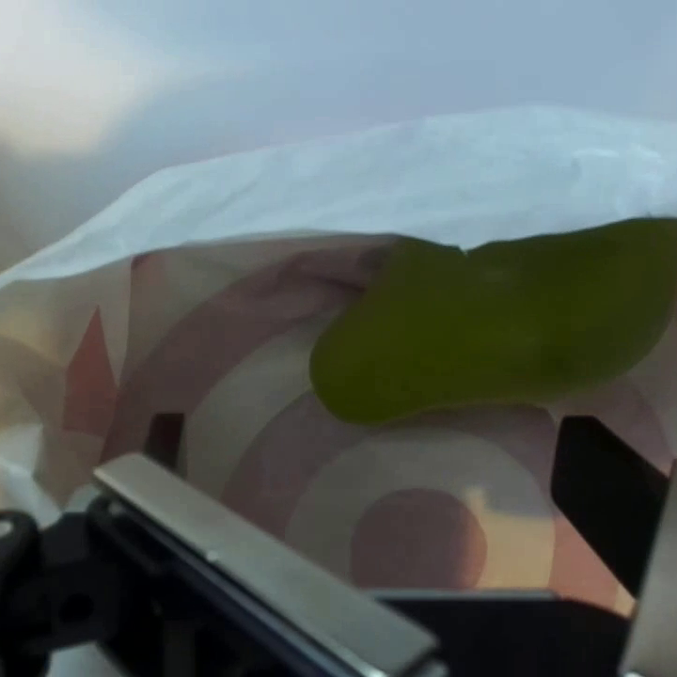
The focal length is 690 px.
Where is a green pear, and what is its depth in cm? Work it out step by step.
Location: (509, 322)
Edges: (321, 337), (673, 307)
Apparent size = √((673 − 321)² + (337 − 307)²) = 353 px
Actual size ≈ 8.6 cm
Depth = focal length × actual size / apparent size = 690 × 8.6 / 353 = 16.8 cm
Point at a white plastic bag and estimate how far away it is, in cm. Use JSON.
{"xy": [162, 316], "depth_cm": 21.7}
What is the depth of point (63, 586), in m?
0.108
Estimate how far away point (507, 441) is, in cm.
21.9
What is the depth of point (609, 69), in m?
0.204
